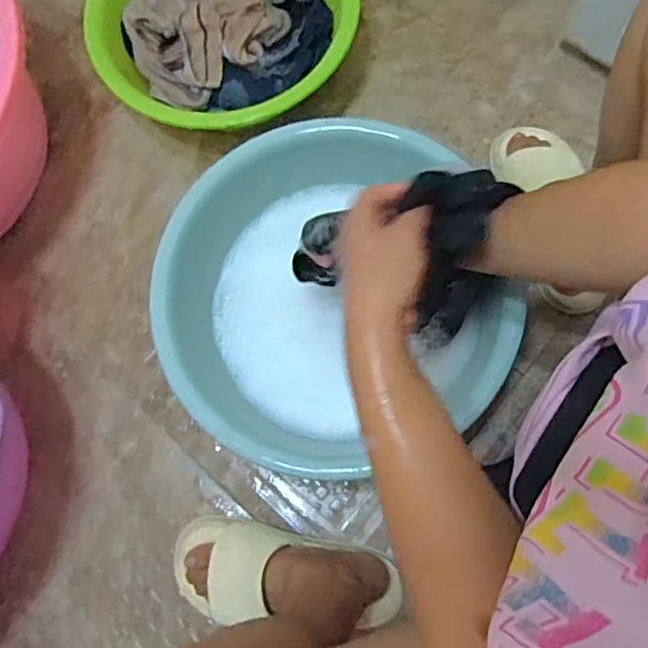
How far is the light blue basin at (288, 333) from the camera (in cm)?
69.2
